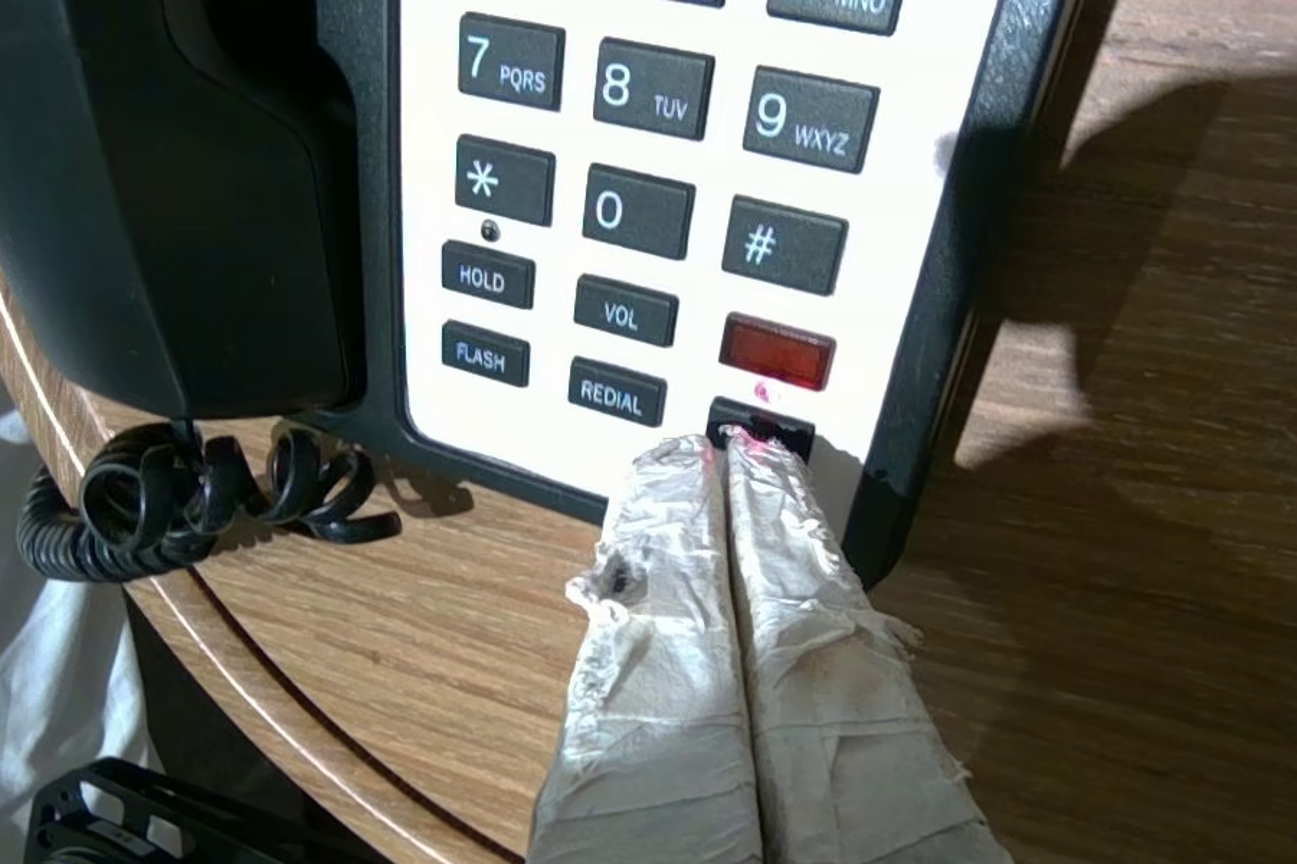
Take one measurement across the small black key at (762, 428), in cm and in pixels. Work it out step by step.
Physical span ≈ 1.4 cm
Edges: (708, 419), (815, 437)
Span in the image = √((815 - 708)² + (437 - 419)²) = 109 px
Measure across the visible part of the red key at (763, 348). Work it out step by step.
Physical span ≈ 1.4 cm
Edges: (723, 337), (831, 367)
Span in the image = √((831 - 723)² + (367 - 337)²) = 112 px
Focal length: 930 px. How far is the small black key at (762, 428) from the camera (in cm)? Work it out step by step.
Distance = focal length · physical span / span in the image = 930 · 1.4 / 109 = 11.9 cm
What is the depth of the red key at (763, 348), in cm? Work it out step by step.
Distance = focal length · physical span / span in the image = 930 · 1.4 / 112 = 11.6 cm
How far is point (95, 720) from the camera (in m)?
0.66
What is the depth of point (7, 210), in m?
0.12
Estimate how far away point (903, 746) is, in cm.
8.4
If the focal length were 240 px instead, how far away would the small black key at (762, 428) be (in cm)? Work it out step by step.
Distance = focal length · physical span / span in the image = 240 · 1.4 / 109 = 3.1 cm
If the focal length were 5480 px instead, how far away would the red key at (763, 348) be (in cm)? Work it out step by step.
Distance = focal length · physical span / span in the image = 5480 · 1.4 / 112 = 68.5 cm
